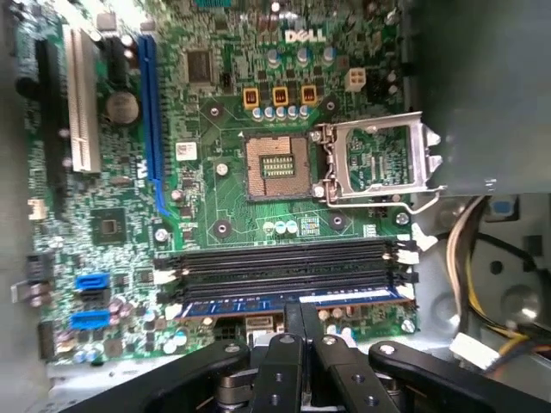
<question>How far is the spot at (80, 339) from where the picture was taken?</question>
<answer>21.5 cm, roughly.</answer>
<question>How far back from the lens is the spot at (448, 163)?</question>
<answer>I'd say 19.2 cm.</answer>
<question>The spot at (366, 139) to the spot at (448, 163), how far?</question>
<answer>Roughly 5.3 cm in a straight line.</answer>
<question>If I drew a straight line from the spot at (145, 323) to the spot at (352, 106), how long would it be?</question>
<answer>They're about 19.5 cm apart.</answer>
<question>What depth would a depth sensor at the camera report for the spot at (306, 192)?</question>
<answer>Depth: 22.0 cm.</answer>
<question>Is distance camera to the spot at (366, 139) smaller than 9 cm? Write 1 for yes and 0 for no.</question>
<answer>0</answer>
